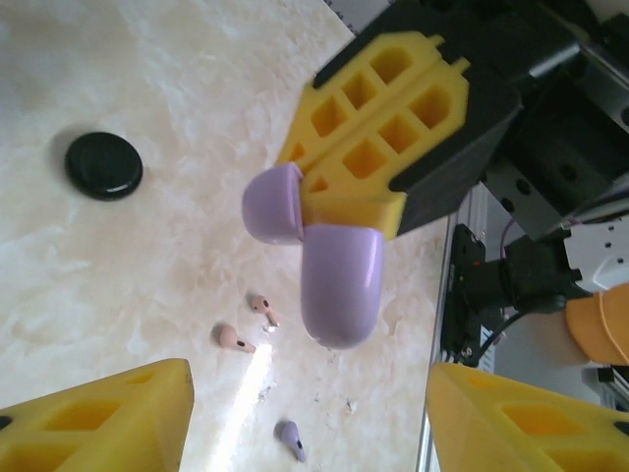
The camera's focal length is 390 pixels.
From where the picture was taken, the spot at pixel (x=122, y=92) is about 30.1 cm away.
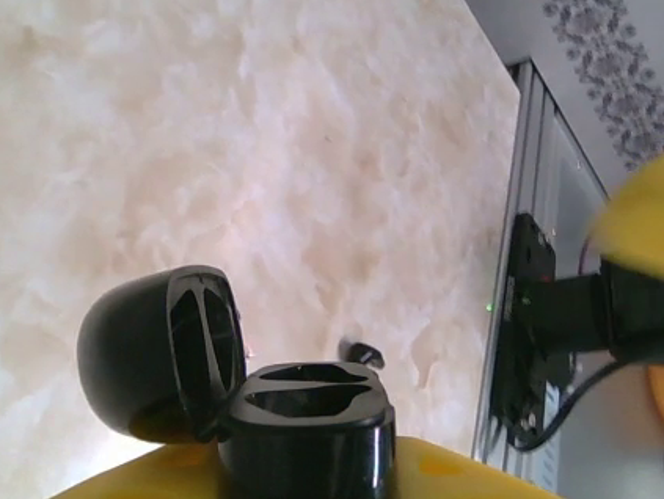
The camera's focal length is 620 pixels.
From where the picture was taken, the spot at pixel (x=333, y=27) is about 39.7 cm away.
